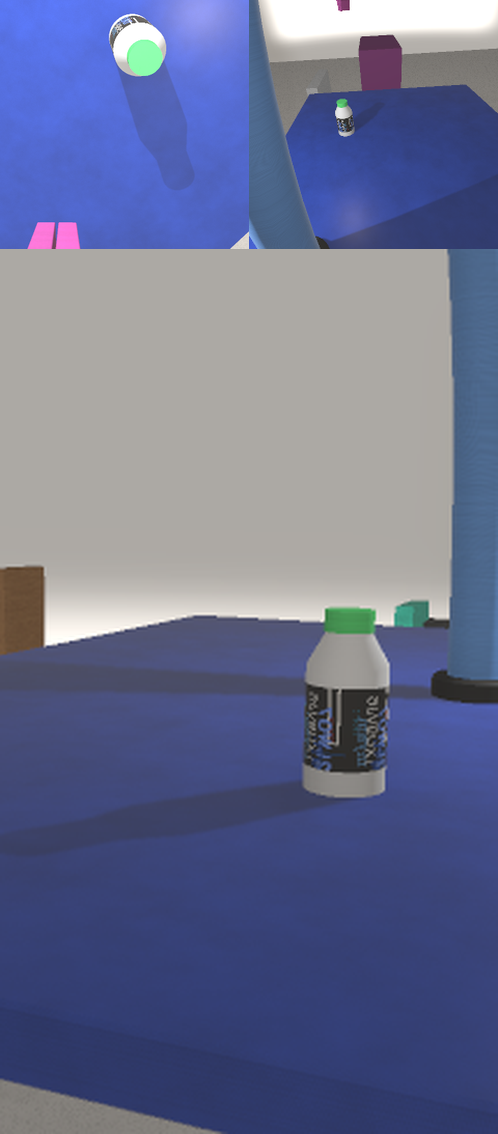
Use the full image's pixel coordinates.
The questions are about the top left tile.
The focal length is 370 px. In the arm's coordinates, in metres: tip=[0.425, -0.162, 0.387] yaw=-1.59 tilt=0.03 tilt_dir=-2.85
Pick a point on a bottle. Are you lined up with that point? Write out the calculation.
Bottle: at (137, 45)
Where the gripper would land: (75, 45)
Gap right in the picture ≈ 0.056 m
Gap up in the picture ≈ 0.022 m
Picture right, in the arm's axes = (cos(yaw), sin(yaw)) = (cos(-1.59), sin(-1.59)) = (-0.019, -1.000)
Picture up, in the arm's axes = (-sin(yaw), cos(yaw)) = (1.000, -0.019)
Move = gap right × picture right + gap up × picture up = 0.056 × (-0.019, -1.000) + 0.022 × (1.000, -0.019) = (0.021, -0.056) m
Target = tip + move = (0.425, -0.162) + (0.021, -0.056) = (0.446, -0.218) m
Distance to move = √(0.021² + (-0.056)²) = 0.060 m
Lined up (within 0.02 m)? 0.060 ≥ 0.02, so no
